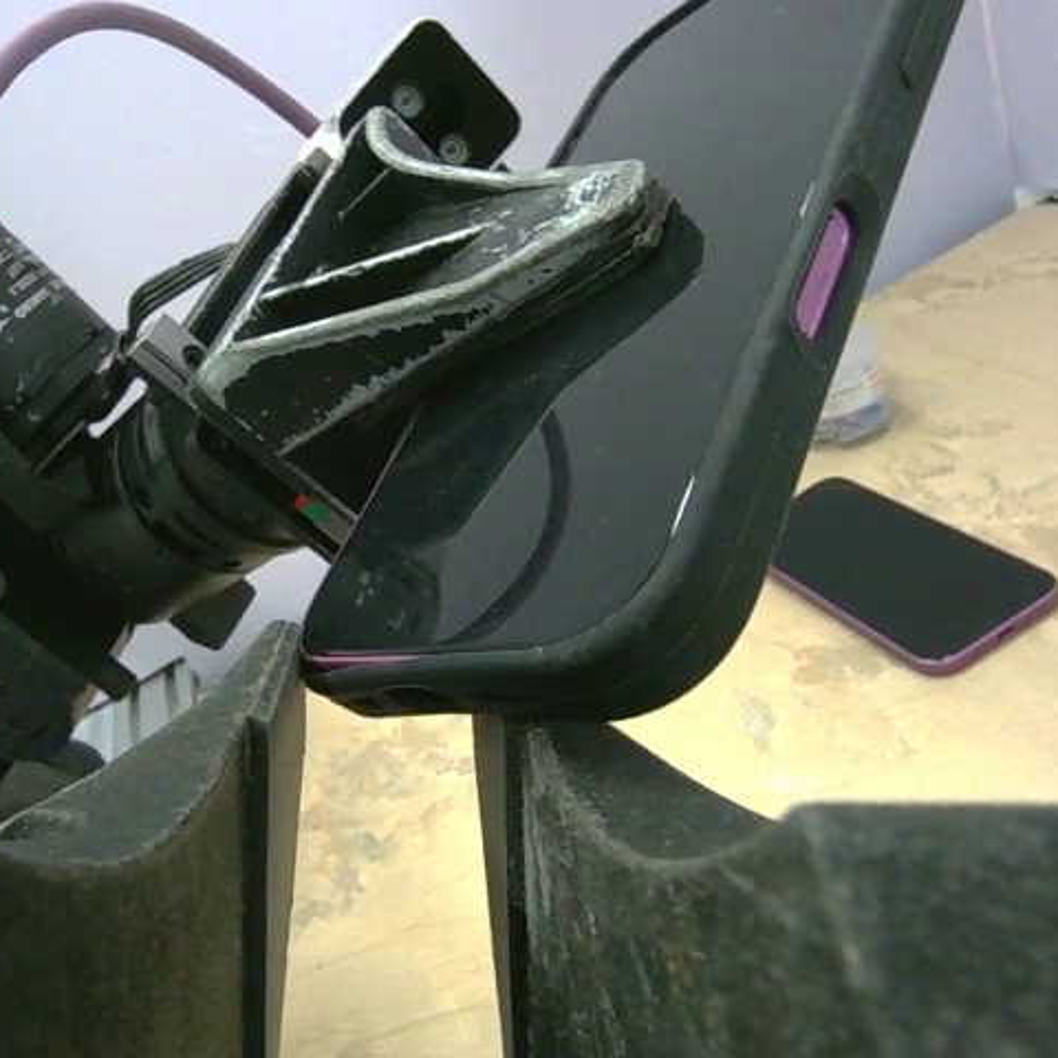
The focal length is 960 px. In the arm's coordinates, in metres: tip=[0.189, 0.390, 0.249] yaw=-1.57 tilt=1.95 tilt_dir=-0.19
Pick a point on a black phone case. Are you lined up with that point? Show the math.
Black phone case: pixel (613, 673)
Going straight down, the gripper lands at: (391, 642)
Gap right in the image ≈ 0.033 m
Gap up in the image ≈ -0.051 m
Image right, in the arm's axes = (cos(yaw), sin(yaw)) = (cos(-1.57), sin(-1.57)) = (0.001, -1.000)
Image up, in the arm's axes = (-sin(yaw), cos(yaw)) = (1.000, 0.001)
Move = gap right * image right + gap up * image up = 0.033 * (0.001, -1.000) + (-0.051) * (1.000, 0.001) = (-0.051, -0.033) m
Goal = tip + move = (0.189, 0.390) + (-0.051, -0.033) = (0.138, 0.357) m
Length of the move = sqrt((-0.051)^2 + (-0.033)^2) = 0.061 m
Lined up (within 0.02 m)? 0.061 >= 0.02, so no
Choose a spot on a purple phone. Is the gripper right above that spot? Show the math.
Purple phone: pixel (931, 594)
Going straight down, the gripper lands at: (391, 642)
Gap right in the image ≈ 0.156 m
Gap up in the image ≈ 0.239 m
Image right, in the arm's axes = (cos(yaw), sin(yaw)) = (cos(-1.57), sin(-1.57)) = (0.001, -1.000)
Image up, in the arm's axes = (-sin(yaw), cos(yaw)) = (1.000, 0.001)
Move = gap right * image right + gap up * image up = 0.156 * (0.001, -1.000) + 0.239 * (1.000, 0.001) = (0.239, -0.156) m
Goal = tip + move = (0.189, 0.390) + (0.239, -0.156) = (0.428, 0.234) m
Length of the move = sqrt(0.239^2 + (-0.156)^2) = 0.285 m
Lined up (within 0.02 m)? 0.285 >= 0.02, so no
